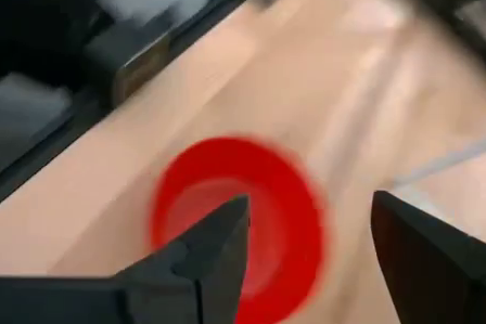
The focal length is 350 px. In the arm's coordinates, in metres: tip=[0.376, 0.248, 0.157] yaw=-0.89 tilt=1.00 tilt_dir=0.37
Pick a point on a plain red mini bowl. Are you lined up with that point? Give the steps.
Plain red mini bowl: pixel (227, 167)
Where the gripper would land if it went straight down: (187, 288)
Gap right in the picture ~ 0.014 m
Gap up in the picture ~ 0.084 m
Picture right, in the arm's axes = (cos(yaw), sin(yaw)) = (cos(-0.89), sin(-0.89)) = (0.629, -0.777)
Picture up, in the arm's axes = (-sin(yaw), cos(yaw)) = (0.777, 0.629)
Move = gap right * picture right + gap up * picture up = 0.014 * (0.629, -0.777) + 0.084 * (0.777, 0.629) = (0.074, 0.042) m
Goal = tip + move = (0.376, 0.248) + (0.074, 0.042) = (0.450, 0.290) m
Length of the move = sqrt(0.074**2 + 0.042**2) = 0.085 m
Lined up (within 0.02 m)? 0.085 >= 0.02, so no
